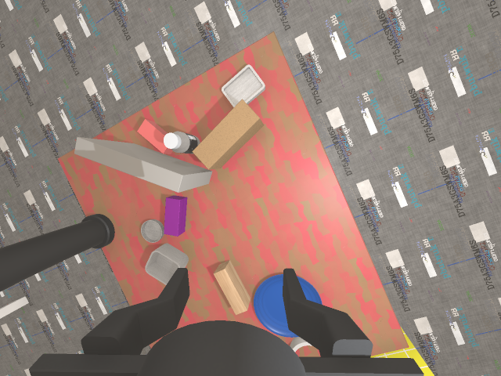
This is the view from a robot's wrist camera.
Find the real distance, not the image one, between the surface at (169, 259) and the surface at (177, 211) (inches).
5.7
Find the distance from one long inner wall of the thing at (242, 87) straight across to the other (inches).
2.0
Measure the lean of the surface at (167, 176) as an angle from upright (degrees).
90
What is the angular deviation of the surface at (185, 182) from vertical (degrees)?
1
